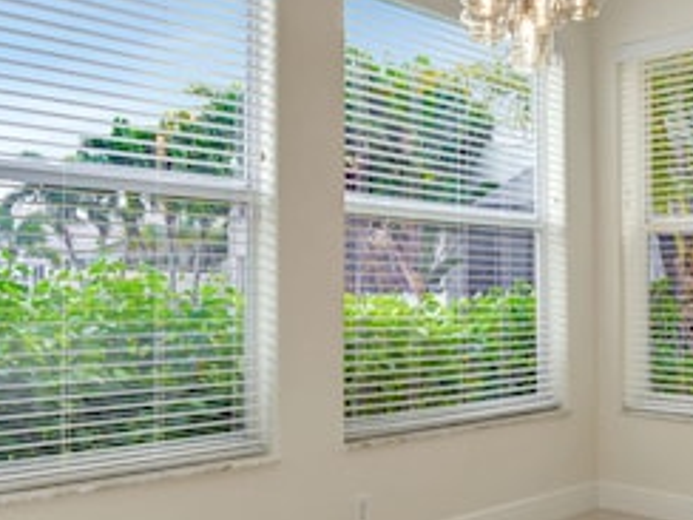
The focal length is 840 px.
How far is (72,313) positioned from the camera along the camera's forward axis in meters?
2.92

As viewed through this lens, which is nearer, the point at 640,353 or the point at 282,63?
the point at 282,63

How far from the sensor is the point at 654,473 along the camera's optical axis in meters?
4.07

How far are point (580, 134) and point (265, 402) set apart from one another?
2.23 meters

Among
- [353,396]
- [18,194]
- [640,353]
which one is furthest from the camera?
[640,353]

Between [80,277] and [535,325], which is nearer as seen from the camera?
[80,277]

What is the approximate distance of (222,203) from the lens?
3.21 metres

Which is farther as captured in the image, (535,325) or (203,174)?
(535,325)

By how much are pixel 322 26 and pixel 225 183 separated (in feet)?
2.45

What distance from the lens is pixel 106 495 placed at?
2922 mm

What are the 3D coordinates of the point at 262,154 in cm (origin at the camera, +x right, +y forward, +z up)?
(-28, 328, 38)

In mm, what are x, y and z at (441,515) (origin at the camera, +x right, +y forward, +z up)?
(430, 3708, -1133)

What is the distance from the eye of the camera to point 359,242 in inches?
140

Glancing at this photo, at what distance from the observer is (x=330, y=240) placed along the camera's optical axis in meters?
3.42

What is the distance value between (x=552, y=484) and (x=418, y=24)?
7.64ft

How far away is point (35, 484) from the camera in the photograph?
9.28 feet

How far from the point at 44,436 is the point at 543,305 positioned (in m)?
2.37

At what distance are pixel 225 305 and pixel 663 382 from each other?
2273 millimetres

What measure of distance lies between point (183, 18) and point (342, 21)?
2.10 ft

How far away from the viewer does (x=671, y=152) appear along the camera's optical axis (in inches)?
161

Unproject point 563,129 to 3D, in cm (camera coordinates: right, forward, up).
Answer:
(114, 429, 69)

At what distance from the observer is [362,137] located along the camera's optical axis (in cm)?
355

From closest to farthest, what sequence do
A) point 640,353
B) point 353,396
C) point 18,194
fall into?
point 18,194, point 353,396, point 640,353
